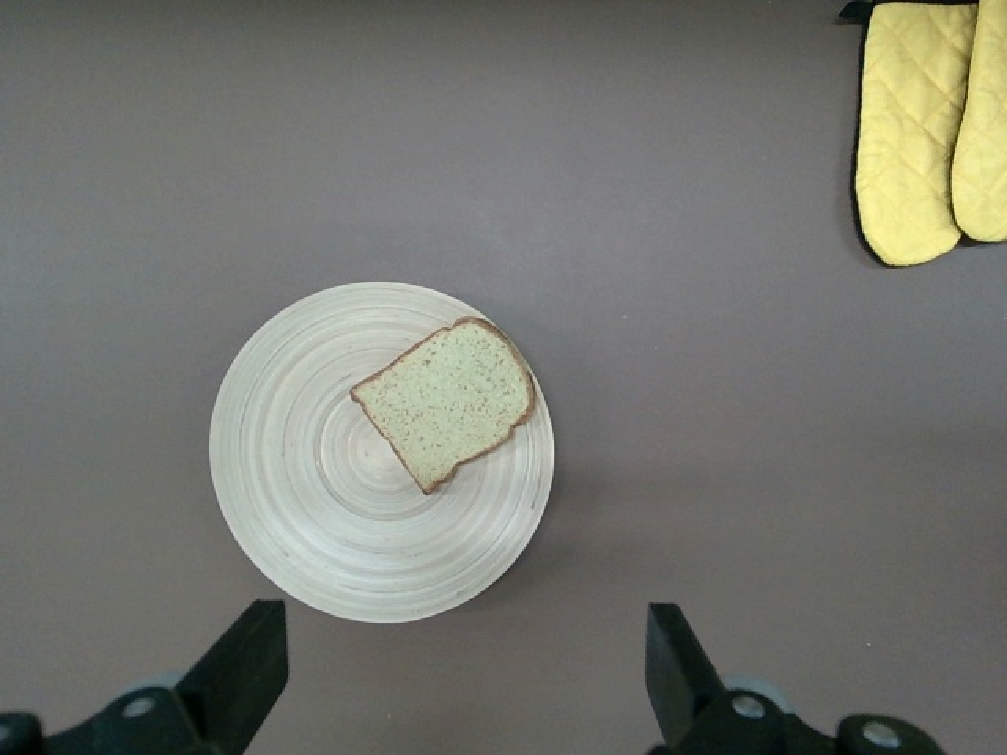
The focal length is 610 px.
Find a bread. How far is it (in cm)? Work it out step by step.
Position in the image: (447, 403)
Endpoints: (414, 345), (488, 450)
Size in pixels = √((488 − 414)² + (450 − 345)²) = 128 px
Physical size ≈ 10.9 cm
Depth = focal length × physical size ÷ size in pixels = 610 × 10.9 ÷ 128 = 51.9 cm
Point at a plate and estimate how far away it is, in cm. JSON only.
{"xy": [313, 505], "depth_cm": 55.9}
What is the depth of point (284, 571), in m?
0.549
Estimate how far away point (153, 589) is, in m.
0.578
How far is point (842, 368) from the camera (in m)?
0.548
